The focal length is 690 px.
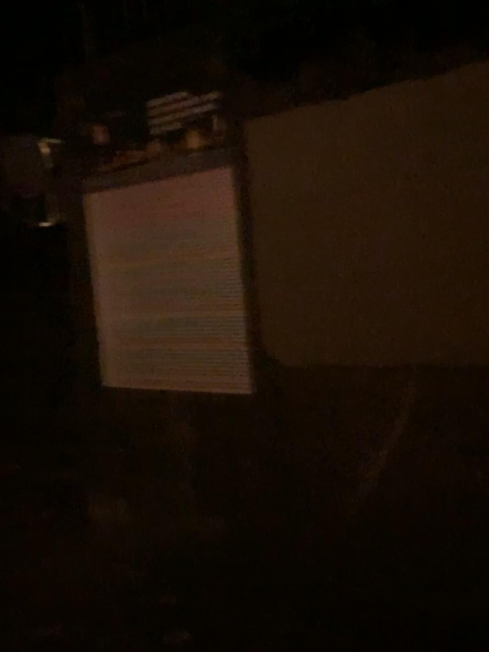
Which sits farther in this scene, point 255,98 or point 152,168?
point 152,168

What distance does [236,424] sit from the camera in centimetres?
279

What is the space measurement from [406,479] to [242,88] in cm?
153

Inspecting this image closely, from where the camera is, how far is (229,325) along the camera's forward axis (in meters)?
2.75

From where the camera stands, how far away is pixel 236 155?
2.62m

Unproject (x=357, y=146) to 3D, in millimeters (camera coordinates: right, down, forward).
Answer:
(387, -613, 2324)

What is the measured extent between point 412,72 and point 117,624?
92.2 inches

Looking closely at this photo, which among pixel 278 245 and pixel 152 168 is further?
pixel 152 168

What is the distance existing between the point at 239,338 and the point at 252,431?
1.22ft

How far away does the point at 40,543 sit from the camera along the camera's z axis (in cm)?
363

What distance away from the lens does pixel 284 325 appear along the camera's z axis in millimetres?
2599

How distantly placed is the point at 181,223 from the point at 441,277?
1.11 meters

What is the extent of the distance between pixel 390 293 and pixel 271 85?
880 millimetres

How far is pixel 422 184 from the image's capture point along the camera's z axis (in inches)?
87.0

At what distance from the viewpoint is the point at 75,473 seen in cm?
343

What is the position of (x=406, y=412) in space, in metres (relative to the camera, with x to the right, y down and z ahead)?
(0.55, 0.29, 2.35)

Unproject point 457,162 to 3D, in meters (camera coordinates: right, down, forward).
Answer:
(0.67, -0.51, 2.13)

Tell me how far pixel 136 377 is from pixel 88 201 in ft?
2.72

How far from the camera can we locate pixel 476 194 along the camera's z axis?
2.11 metres

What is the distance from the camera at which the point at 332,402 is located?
251 cm
